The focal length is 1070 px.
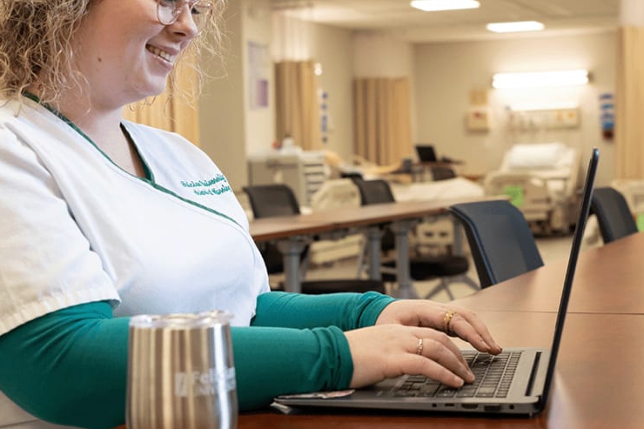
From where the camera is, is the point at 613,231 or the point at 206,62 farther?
the point at 613,231

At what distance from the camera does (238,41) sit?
36.7 ft

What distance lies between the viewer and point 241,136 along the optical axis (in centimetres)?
1124

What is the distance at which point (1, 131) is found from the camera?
1217 millimetres

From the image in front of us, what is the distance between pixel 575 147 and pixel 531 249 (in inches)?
523

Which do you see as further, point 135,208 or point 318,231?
point 318,231

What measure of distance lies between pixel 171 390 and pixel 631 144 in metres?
9.61

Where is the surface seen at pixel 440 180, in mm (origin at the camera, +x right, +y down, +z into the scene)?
(1324, -380, 11987)

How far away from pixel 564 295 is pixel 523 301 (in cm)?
91

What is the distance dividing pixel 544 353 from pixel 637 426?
32 cm

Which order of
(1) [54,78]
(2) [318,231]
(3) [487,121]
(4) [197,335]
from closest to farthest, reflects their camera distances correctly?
(4) [197,335] < (1) [54,78] < (2) [318,231] < (3) [487,121]

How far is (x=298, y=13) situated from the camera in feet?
42.2

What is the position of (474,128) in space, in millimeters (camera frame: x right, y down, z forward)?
(2334, -1319, 16423)

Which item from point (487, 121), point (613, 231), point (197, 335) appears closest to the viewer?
point (197, 335)

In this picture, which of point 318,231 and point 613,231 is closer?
point 613,231

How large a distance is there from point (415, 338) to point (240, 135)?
10.1m

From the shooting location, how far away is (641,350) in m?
1.51

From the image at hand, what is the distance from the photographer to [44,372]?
111 cm

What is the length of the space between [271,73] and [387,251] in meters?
5.55

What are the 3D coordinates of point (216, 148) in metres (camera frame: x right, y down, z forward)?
(-1.14, -0.71, 11.45)

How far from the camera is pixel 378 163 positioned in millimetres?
15235

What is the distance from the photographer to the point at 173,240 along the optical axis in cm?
132

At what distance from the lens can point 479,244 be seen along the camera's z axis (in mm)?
2463
